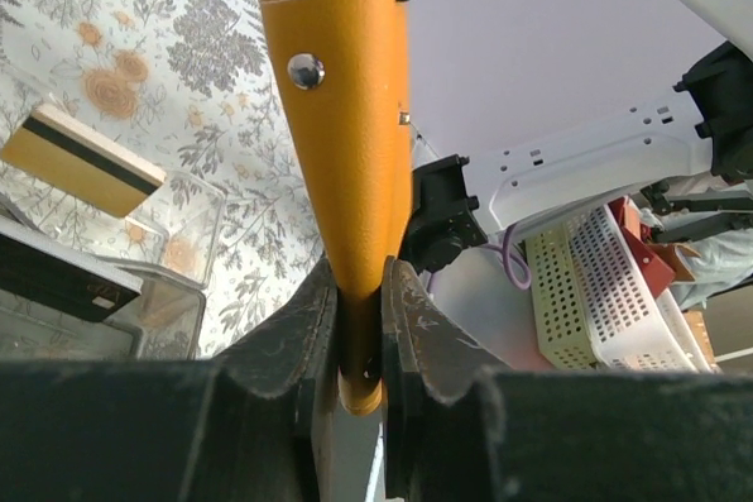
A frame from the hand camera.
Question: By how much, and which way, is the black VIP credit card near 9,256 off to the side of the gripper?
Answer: left by 18.8 cm

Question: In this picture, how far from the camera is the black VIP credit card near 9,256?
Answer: 28.3 cm

